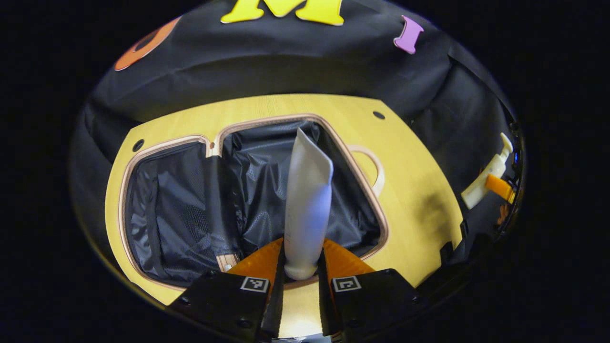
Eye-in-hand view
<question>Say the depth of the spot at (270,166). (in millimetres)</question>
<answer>Estimated at 277 mm.</answer>
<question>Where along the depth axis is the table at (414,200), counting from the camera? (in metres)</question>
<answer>0.308 m from the camera.</answer>
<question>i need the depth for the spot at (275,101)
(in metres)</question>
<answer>Around 0.422 m.</answer>
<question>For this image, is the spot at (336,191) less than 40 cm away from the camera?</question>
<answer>yes</answer>
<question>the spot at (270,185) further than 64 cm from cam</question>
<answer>no</answer>
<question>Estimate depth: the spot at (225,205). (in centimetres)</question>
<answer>The spot at (225,205) sits about 17.0 cm away.</answer>
